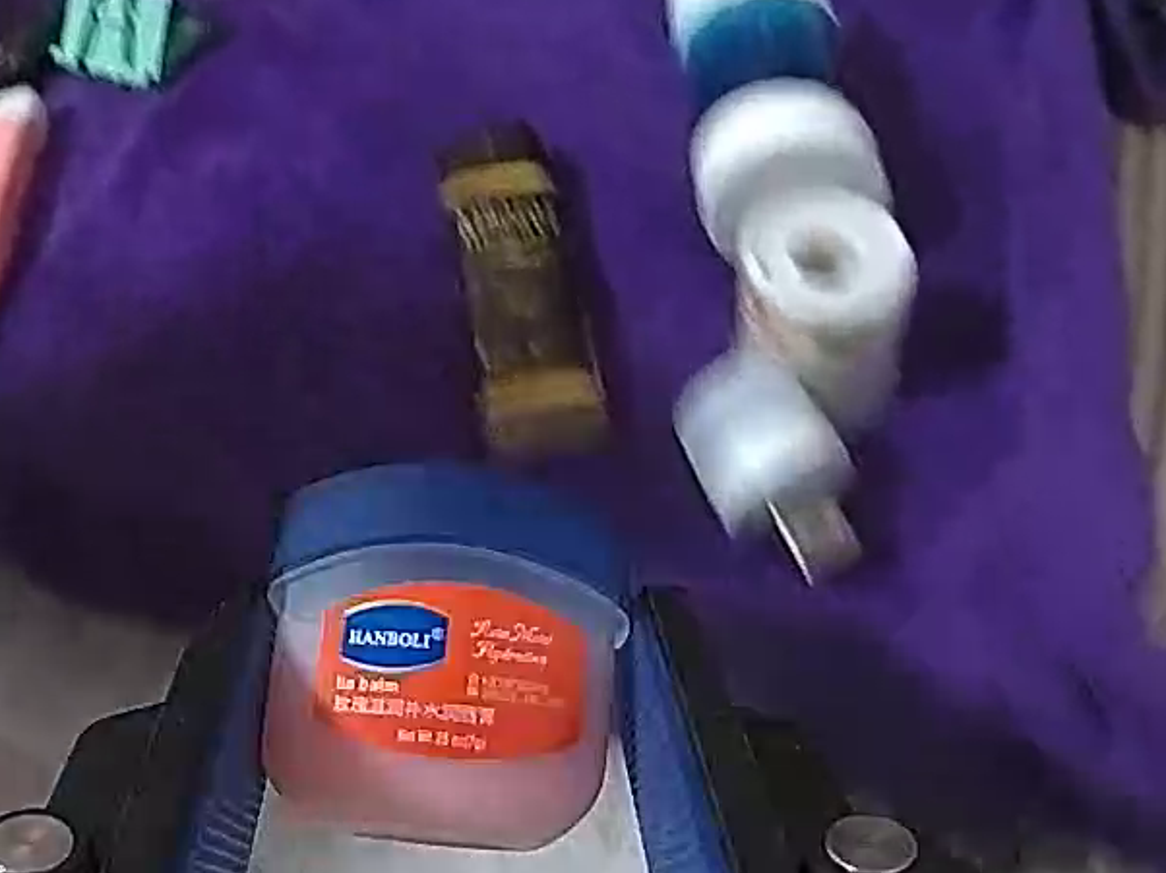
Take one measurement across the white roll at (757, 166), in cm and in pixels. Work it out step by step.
Real span ≈ 3.4 cm
Edge pixels: (695, 189), (867, 127)
Span in pixels = √((867 - 695)² + (189 - 127)²) = 183 px
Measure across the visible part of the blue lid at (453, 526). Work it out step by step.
Real span ≈ 3.3 cm
Edge pixels: (285, 512), (617, 540)
Span in pixels = √((617 - 285)² + (540 - 512)²) = 333 px
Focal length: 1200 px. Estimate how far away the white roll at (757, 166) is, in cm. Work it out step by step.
Distance = focal length · real span / span in pixels = 1200 · 3.4 / 183 = 22.3 cm
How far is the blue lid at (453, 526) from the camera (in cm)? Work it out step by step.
Distance = focal length · real span / span in pixels = 1200 · 3.3 / 333 = 11.9 cm
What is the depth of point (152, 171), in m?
0.284
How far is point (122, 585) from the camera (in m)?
0.199
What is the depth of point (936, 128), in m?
0.245
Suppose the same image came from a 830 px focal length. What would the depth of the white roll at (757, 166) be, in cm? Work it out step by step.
Distance = focal length · real span / span in pixels = 830 · 3.4 / 183 = 15.4 cm
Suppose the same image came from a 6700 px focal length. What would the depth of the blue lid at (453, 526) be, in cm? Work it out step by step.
Distance = focal length · real span / span in pixels = 6700 · 3.3 / 333 = 66.4 cm
